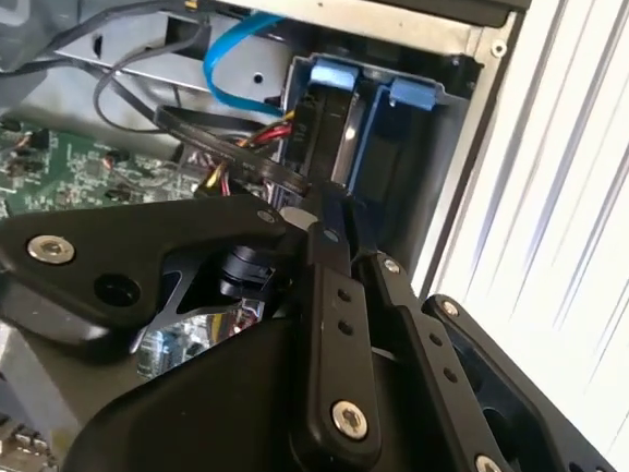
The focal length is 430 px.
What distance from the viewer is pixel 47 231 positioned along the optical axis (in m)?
0.074

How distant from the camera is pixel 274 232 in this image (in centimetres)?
11.1

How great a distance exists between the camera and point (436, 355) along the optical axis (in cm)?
8.5

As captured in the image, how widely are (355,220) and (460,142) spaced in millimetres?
52

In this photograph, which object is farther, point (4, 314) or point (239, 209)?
point (239, 209)

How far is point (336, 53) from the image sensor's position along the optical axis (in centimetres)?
16.3

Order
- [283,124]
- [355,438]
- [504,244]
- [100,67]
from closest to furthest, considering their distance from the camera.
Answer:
1. [355,438]
2. [283,124]
3. [100,67]
4. [504,244]

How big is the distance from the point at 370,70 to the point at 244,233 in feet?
0.319

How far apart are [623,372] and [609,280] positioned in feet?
0.275

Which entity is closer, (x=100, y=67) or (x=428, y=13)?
(x=428, y=13)

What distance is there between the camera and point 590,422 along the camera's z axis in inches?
14.59

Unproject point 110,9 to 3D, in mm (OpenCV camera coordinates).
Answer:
(-103, -115, 215)

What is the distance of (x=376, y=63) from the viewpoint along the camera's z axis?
0.528 ft

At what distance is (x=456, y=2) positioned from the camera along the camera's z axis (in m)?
0.140

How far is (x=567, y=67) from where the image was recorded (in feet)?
0.979

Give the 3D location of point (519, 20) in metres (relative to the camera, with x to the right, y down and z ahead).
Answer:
(0.068, -0.072, 0.140)

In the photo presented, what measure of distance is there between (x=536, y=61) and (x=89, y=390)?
13.31 inches

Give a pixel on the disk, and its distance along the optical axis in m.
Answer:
(348, 129), 0.176 m

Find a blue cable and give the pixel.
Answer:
(210,64)
